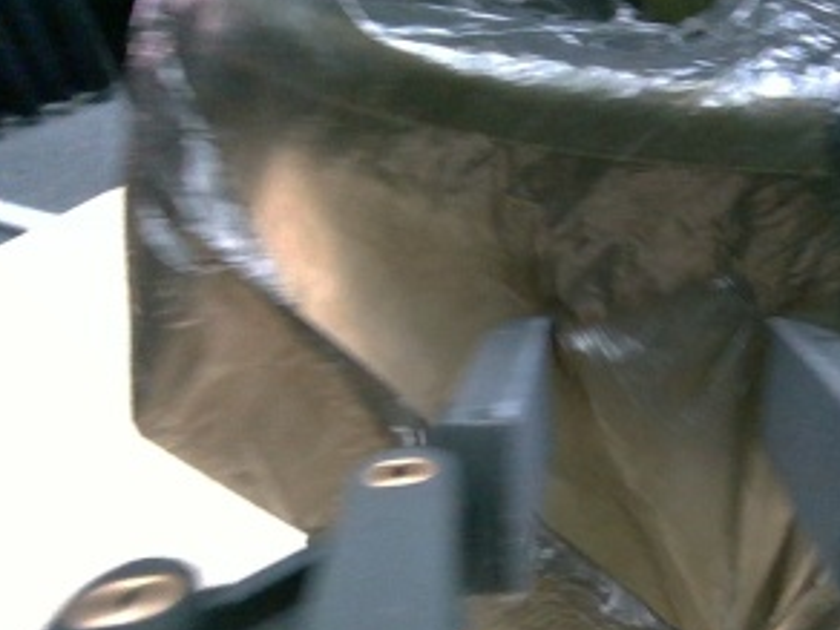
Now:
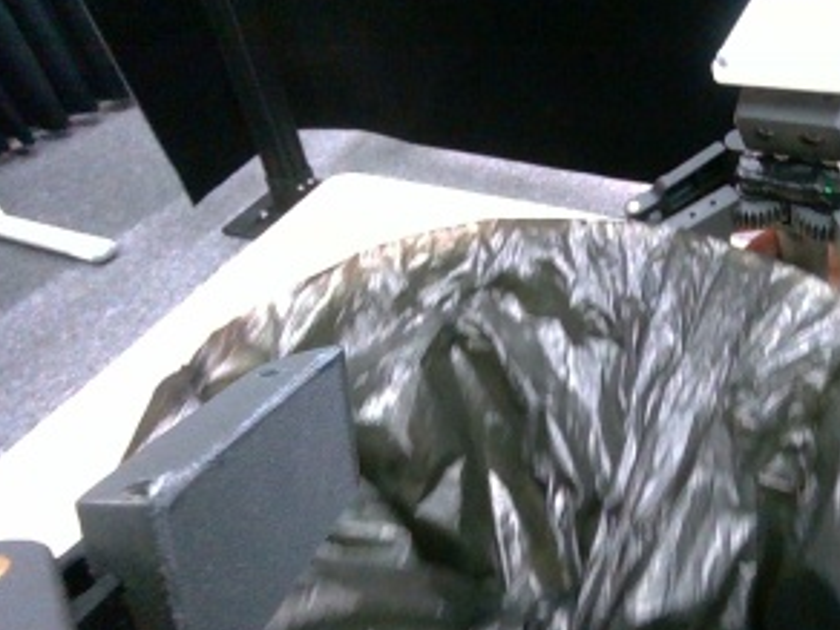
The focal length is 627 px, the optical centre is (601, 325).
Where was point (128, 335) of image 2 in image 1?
hidden
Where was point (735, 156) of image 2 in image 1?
out of view
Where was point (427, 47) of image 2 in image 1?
hidden
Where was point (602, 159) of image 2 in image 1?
hidden
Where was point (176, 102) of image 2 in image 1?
hidden
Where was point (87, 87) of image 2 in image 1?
[64, 77]
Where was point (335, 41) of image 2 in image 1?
hidden
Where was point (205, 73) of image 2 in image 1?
hidden
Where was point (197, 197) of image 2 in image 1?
hidden
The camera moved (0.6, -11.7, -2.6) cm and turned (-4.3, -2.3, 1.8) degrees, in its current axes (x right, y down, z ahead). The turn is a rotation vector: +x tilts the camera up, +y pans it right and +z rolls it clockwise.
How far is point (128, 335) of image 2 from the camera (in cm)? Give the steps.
In image 1: hidden, so can't triangulate
Estimated depth ~ 135.2 cm
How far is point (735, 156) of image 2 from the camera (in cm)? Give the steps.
In image 1: out of view, so can't triangulate
Estimated depth ~ 28.2 cm
